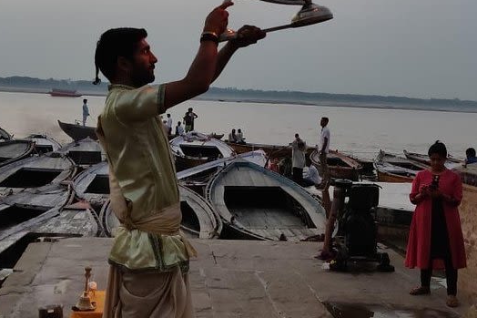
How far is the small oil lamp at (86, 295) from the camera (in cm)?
374.0
